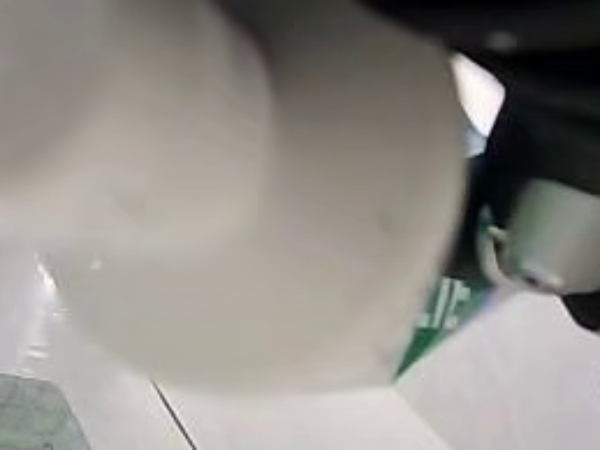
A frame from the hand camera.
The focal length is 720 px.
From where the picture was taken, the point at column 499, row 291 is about 0.136 m away.
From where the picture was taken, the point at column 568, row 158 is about 0.077 m away.
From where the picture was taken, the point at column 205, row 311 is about 0.090 m away.
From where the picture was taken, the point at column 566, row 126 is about 0.072 m away.
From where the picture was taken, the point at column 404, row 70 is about 0.086 m away.
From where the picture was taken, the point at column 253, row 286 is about 0.087 m away.
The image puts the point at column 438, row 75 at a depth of 0.091 m.
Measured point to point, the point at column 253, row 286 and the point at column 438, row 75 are 0.033 m apart.
